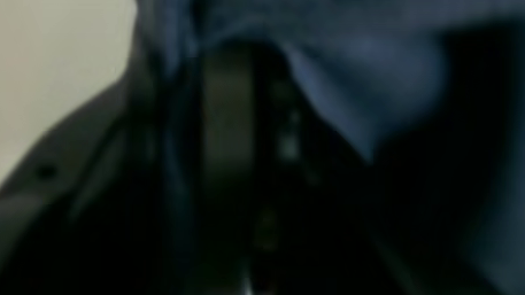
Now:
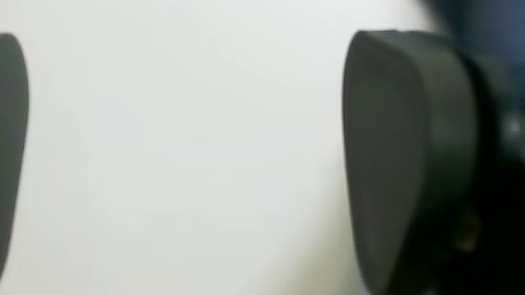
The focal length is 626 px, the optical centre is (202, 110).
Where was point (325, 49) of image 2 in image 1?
out of view
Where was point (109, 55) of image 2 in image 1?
out of view
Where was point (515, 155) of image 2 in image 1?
on the gripper
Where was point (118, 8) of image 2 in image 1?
out of view
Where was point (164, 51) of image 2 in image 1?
out of view
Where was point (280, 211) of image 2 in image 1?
out of view
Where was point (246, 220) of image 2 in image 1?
out of view
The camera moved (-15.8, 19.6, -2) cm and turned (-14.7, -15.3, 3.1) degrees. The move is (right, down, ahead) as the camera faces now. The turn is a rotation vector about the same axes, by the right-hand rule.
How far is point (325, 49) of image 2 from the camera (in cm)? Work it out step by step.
In image 1: out of view, so can't triangulate
Estimated depth ≈ 29.4 cm
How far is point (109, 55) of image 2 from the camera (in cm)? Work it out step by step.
In image 1: out of view, so can't triangulate
Estimated depth ≈ 33.3 cm
